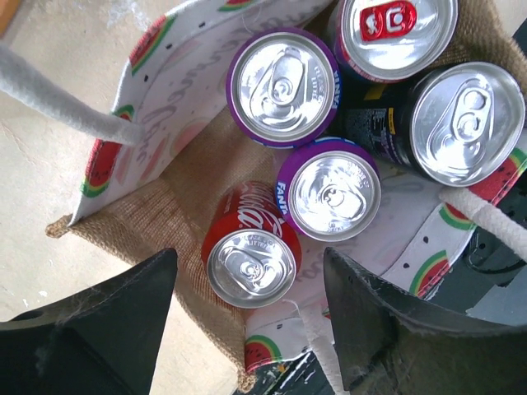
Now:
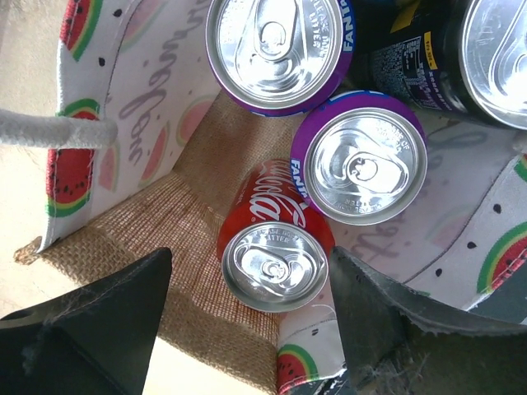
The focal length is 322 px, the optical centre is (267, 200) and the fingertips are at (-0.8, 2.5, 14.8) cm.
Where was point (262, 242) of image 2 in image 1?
[245, 246]
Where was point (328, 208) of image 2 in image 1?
[302, 224]
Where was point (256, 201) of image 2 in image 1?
[243, 211]
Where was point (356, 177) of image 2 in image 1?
[328, 203]
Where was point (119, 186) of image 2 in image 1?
[126, 181]
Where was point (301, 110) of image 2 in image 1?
[292, 145]
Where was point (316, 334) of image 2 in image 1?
[281, 328]
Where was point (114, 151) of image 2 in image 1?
[131, 150]
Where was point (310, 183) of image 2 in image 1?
[291, 203]
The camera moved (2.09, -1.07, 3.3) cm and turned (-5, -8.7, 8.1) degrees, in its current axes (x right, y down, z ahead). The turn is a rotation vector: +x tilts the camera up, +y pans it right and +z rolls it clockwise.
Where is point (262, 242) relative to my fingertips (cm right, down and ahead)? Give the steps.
Same point in image 1: (245, 246)
Lens distortion: small
Without the rotation = (245, 246) rotated by (5, 8.7, -8.1) degrees = (299, 217)
Shift in x = 299 - 262 = 37 px
Pixels from centre = 299 - 267 = 32 px
Depth = (focal length * move right - pixels from centre * move ahead) / shift = (322 * 2.09 - 32 * 3.3) / 37 = (672.98 - 105.6) / 37 = 567.38 / 37 = 15.3 cm
Right of the camera = (x - centre x) * depth / focal length = (262 - 267) * 15.3 / 322 = -0.2 cm
Down from the camera = (y - centre y) * depth / focal length = (242 - 200) * 15.3 / 322 = 2.0 cm
From the fingertips = (right, down, depth) - fingertips = (-0.2, 2.0, 15.3) - (-0.8, 2.5, 14.8) = (0.6, -0.5, 0.5) cm
Between the fingers? maybe
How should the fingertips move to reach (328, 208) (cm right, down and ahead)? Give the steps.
Same point in image 1: (302, 224)
Lens distortion: small
Without the rotation = (302, 224) rotated by (5, 8.7, -8.1) degrees = (354, 187)
Shift in x = 354 - 328 = 26 px
Pixels from centre = 354 - 267 = 87 px
Depth = (focal length * move right - pixels from centre * move ahead) / shift = (322 * 2.09 - 87 * 3.3) / 26 = (672.98 - 287.1) / 26 = 385.88 / 26 = 14.8 cm
Right of the camera = (x - centre x) * depth / focal length = (328 - 267) * 14.8 / 322 = 2.8 cm
Down from the camera = (y - centre y) * depth / focal length = (208 - 200) * 14.8 / 322 = 0.4 cm
From the fingertips = (right, down, depth) - fingertips = (2.8, 0.4, 14.8) - (-0.8, 2.5, 14.8) = (3.6, -2.1, 0.0) cm
Between the fingers? no
